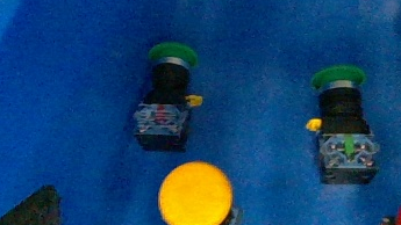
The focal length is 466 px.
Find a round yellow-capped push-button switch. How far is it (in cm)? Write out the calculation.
Position in the image: (194, 199)
Edges: (169, 172), (221, 224)
Size in pixels = √((221 − 169)² + (224 − 172)²) = 74 px
Real size ≈ 3.9 cm
Depth = focal length × real size / size in pixels = 466 × 3.9 / 74 = 24.6 cm
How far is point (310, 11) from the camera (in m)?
0.395
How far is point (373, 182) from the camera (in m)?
0.306
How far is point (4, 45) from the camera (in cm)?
19.6
